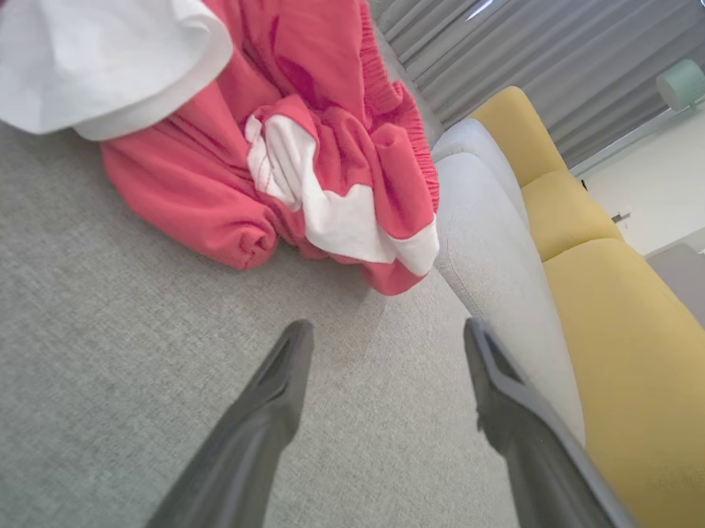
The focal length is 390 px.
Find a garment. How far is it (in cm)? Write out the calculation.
Location: (289, 156)
Opposite edges: (101, 147), (427, 147)
Size in pixels = 427 − 101 = 326 px
True size ≈ 15.6 cm
Distance = focal length × true size ÷ size in pixels = 390 × 15.6 ÷ 326 = 18.7 cm
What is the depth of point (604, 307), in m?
1.207
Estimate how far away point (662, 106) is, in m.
3.105
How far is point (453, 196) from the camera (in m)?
0.931
